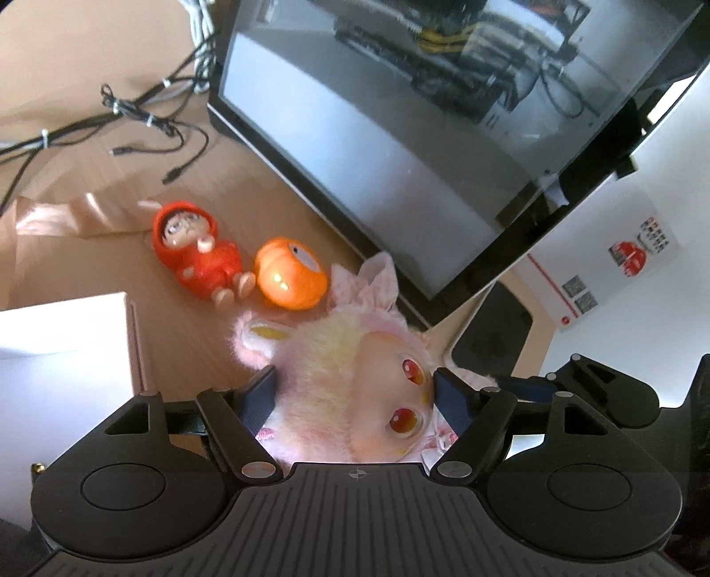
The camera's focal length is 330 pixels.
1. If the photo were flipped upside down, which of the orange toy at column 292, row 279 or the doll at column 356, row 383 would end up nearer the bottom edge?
the orange toy
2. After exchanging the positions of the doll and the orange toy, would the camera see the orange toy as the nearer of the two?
yes
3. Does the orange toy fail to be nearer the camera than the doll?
yes
